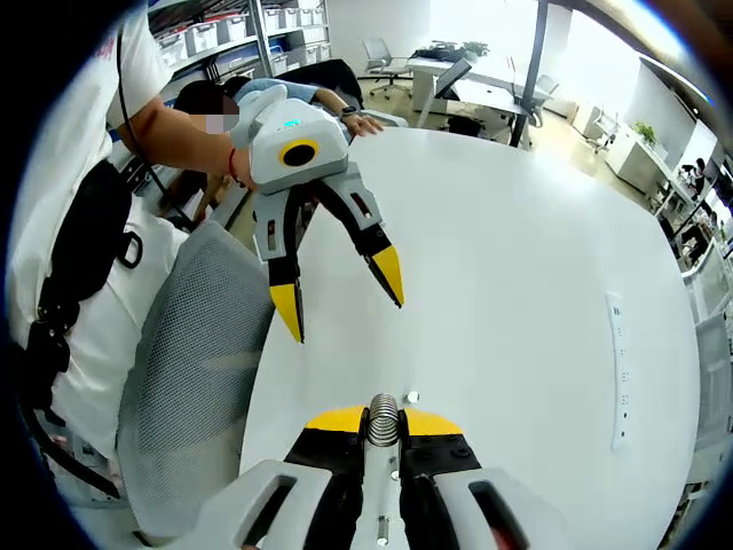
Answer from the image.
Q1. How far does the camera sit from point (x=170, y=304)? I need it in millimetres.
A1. 213

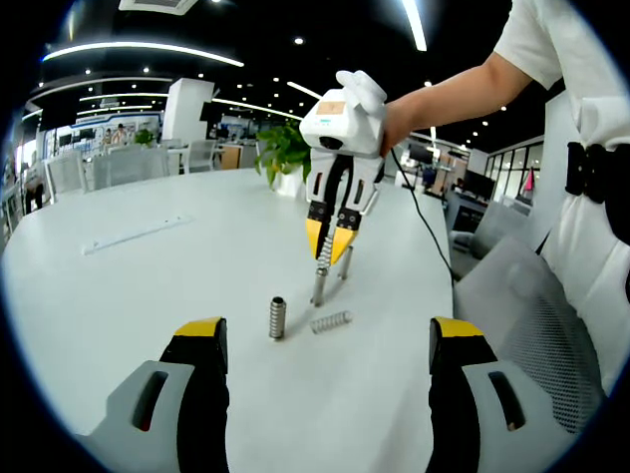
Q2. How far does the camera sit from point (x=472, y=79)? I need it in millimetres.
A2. 165

